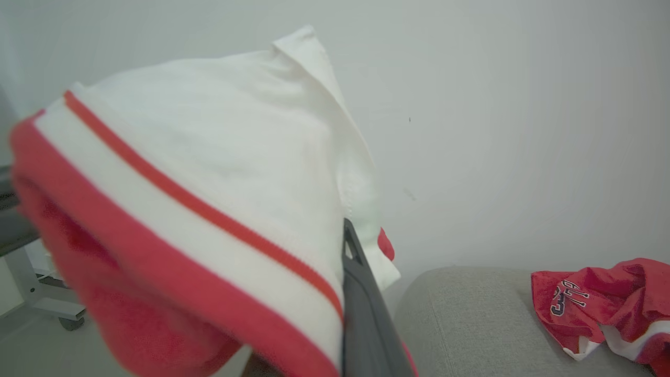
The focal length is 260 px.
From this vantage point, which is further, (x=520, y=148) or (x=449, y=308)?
(x=520, y=148)

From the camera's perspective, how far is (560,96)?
47.5 cm

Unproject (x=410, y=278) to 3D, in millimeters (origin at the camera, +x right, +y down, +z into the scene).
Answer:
(198, 183, 663)

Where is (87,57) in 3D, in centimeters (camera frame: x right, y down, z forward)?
(-59.8, -36.4, 57.8)

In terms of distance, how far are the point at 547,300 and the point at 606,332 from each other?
6.8 cm

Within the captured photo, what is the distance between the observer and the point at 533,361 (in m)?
0.275

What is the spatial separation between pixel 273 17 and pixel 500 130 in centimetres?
51.3

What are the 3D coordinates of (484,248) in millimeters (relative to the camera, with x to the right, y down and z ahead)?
(362, 98, 606)

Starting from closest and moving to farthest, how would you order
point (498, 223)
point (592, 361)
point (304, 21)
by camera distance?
point (592, 361), point (304, 21), point (498, 223)

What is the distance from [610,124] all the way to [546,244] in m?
0.278

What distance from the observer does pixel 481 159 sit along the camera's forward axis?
0.539 m

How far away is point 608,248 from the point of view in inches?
22.00

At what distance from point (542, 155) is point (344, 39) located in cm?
47.2

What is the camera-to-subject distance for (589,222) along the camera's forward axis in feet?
1.793

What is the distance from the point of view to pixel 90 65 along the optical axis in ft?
1.917

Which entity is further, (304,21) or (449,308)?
(304,21)

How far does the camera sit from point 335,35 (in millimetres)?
497

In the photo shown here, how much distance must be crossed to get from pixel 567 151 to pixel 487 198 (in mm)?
180

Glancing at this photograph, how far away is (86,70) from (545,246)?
118.7 cm

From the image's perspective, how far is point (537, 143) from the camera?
511mm

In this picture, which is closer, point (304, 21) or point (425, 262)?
point (304, 21)

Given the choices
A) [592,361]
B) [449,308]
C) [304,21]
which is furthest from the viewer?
[304,21]

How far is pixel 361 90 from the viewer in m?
0.527
